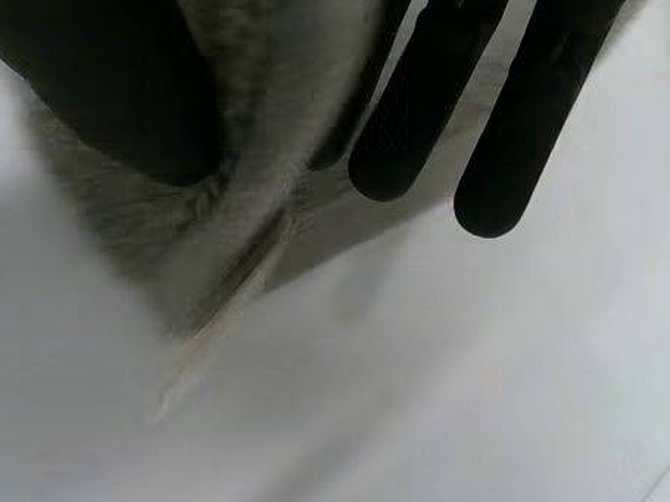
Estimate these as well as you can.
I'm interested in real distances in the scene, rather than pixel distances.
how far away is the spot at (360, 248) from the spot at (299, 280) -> Around 22 mm.
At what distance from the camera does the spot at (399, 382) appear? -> Roughly 187 mm.
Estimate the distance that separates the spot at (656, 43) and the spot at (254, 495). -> Best guess: 295 mm.
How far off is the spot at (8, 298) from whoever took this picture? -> About 138 mm from the camera.
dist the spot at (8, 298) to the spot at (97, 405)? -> About 34 mm.
